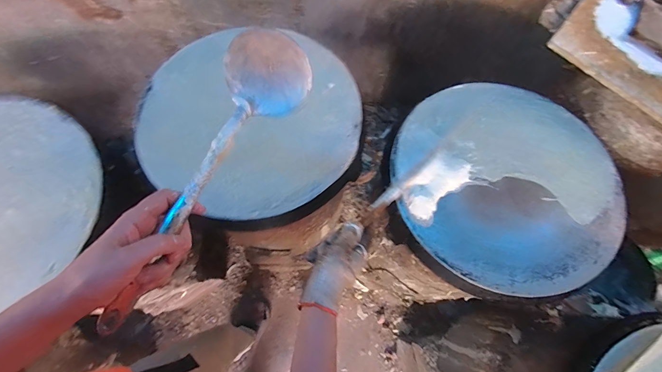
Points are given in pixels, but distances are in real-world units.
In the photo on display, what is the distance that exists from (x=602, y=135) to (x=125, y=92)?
1191 millimetres

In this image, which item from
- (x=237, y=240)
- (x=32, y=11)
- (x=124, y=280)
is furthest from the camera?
(x=237, y=240)

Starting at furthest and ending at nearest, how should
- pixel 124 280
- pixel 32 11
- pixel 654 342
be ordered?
pixel 32 11
pixel 654 342
pixel 124 280

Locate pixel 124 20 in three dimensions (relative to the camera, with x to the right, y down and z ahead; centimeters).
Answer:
(-45.6, -36.6, 69.6)

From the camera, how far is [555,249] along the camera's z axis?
1.612 feet

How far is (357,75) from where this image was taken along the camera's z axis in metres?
1.124

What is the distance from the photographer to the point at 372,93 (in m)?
1.264

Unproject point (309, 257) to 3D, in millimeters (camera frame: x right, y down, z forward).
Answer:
(-31, 102, 454)

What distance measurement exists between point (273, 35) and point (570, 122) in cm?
54.5

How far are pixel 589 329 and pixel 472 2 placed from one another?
31.84 inches

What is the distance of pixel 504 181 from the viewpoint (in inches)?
20.56

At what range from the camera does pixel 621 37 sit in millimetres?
550

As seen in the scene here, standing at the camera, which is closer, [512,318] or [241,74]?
[241,74]

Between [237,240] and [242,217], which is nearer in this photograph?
[242,217]

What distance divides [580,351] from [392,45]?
0.898 m

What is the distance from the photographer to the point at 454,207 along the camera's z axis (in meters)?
0.513

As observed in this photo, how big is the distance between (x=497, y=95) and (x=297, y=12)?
0.535 metres

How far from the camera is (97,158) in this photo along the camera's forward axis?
0.514 m

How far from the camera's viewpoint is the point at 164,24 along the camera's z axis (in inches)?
28.98

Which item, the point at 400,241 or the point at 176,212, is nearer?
the point at 176,212

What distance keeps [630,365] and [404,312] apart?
832 millimetres

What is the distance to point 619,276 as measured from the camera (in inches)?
41.25

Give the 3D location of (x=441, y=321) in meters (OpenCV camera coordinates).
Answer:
(0.402, 0.493, 1.171)
